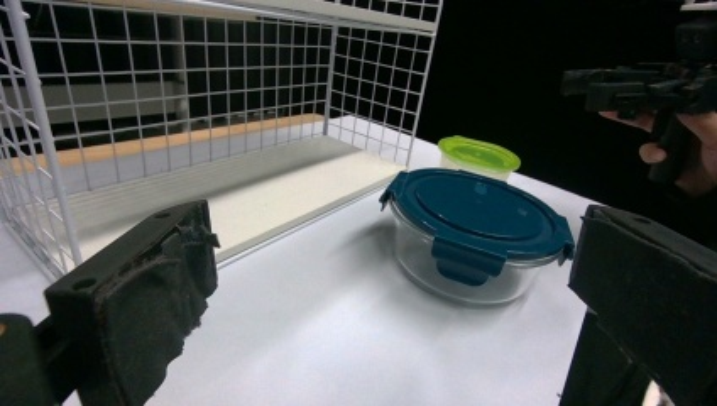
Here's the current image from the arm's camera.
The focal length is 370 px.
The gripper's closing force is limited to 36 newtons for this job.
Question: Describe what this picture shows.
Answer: Between the black jaws of a gripper, two lidded food containers sit on a white surface beside a white wire rack, with a hand holding a dark device at the right.

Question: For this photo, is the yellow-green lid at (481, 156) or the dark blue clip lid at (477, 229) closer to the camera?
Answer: the dark blue clip lid

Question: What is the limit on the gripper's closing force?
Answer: The closing force is limited to 36 newtons.

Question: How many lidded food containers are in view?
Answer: Two containers

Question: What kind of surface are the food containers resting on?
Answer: A smooth white tabletop

